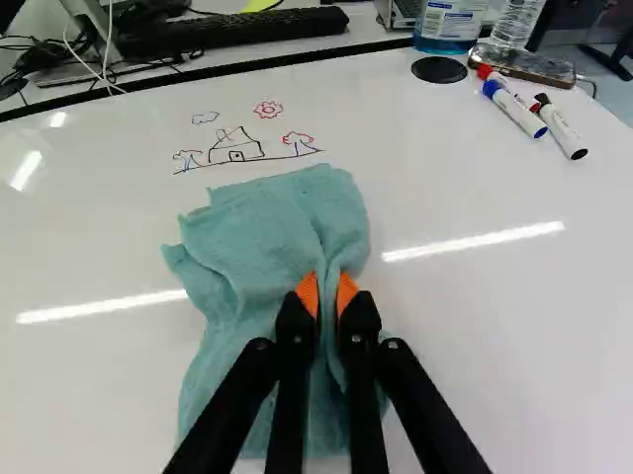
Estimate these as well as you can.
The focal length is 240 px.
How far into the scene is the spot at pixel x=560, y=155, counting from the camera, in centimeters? 28.0 cm
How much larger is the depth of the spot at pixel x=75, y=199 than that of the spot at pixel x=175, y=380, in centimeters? 11.0 cm
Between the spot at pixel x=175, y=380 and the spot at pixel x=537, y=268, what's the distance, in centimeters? 31.4 cm
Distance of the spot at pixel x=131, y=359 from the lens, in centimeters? 18.1 cm
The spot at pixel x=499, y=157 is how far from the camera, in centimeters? 28.3 cm
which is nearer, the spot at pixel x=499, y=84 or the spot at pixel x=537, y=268 The spot at pixel x=537, y=268
